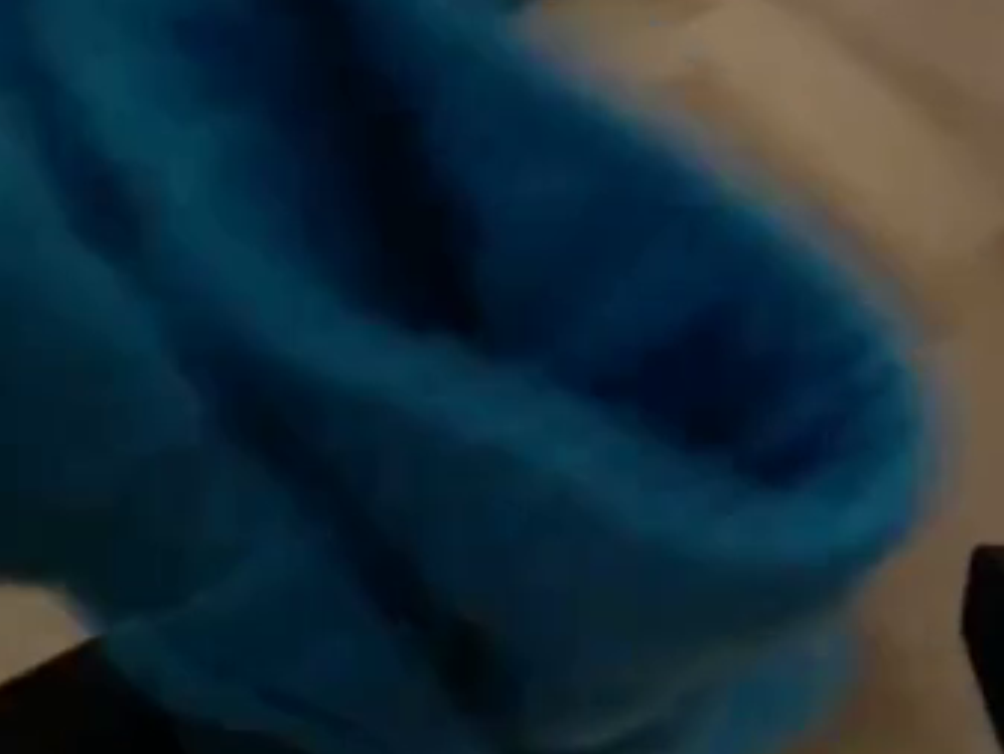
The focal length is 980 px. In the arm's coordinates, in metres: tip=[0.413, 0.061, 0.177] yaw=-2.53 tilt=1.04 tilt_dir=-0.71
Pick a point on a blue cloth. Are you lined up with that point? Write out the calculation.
Blue cloth: at (335, 379)
Going straight down, the gripper lands at: (640, 579)
Offset right in the image ≈ -0.002 m
Offset up in the image ≈ -0.010 m (measured in the arm's xy plane; from this camera angle, the point appears above the landing spot)
Image right, in the arm's axes = (cos(yaw), sin(yaw)) = (cos(-2.53), sin(-2.53)) = (-0.819, -0.574)
Image up, in the arm's axes = (-sin(yaw), cos(yaw)) = (0.574, -0.819)
Move = offset right × image right + offset up × image up = -0.002 × (-0.819, -0.574) + (-0.010) × (0.574, -0.819) = (-0.004, 0.009) m
Goal = tip + move = (0.413, 0.061) + (-0.004, 0.009) = (0.409, 0.070) m
Distance to move = √((-0.004)² + 0.009²) = 0.010 m
Lined up (within 0.02 m)? 0.010 < 0.02, so yes
